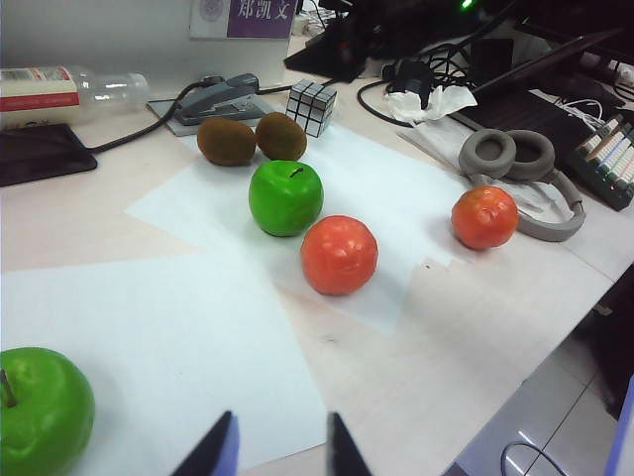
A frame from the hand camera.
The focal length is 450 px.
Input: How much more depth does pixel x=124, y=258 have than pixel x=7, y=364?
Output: 6.6 inches
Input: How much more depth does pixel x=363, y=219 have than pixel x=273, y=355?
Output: 7.1 inches
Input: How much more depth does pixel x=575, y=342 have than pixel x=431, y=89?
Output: 27.5 inches
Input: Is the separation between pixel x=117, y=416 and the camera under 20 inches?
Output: yep
